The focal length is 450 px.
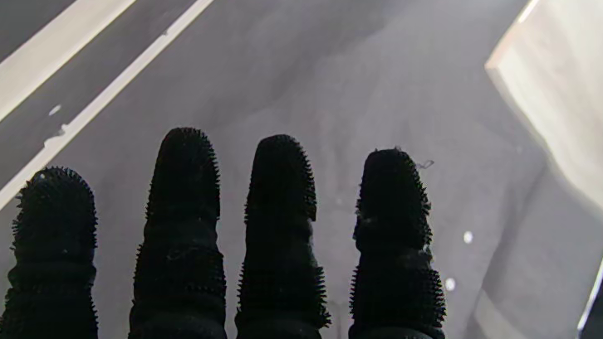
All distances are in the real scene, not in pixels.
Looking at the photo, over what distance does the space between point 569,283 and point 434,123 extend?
51.3cm

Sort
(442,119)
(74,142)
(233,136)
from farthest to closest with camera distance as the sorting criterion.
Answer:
(442,119) > (233,136) > (74,142)

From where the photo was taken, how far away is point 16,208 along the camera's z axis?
42.9 centimetres

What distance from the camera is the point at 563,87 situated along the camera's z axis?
1.010 metres

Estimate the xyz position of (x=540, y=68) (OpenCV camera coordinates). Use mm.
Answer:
(488, -210, 962)

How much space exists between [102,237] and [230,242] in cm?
15.4

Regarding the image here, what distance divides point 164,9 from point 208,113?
0.435ft

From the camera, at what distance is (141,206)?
505 millimetres

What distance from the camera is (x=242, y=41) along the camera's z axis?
1.897 ft

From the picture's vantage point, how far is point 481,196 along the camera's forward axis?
2.781ft

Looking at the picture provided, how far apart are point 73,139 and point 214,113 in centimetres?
16.8

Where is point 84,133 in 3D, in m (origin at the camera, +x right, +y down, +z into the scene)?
(-0.233, -0.038, 0.469)

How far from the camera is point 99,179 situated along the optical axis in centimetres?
47.9

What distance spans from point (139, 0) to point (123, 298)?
13.22 inches

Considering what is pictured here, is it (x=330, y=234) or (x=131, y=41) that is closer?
(x=131, y=41)

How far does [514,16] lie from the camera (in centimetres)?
91.6

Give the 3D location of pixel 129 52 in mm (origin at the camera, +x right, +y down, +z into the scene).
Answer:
(-195, -132, 494)

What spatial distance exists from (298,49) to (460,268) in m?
0.473

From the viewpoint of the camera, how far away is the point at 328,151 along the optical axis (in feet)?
2.163

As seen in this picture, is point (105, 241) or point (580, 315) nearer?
point (105, 241)

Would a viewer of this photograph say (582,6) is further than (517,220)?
Yes

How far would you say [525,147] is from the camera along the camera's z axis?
3.041ft

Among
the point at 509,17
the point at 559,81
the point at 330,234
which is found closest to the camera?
the point at 330,234
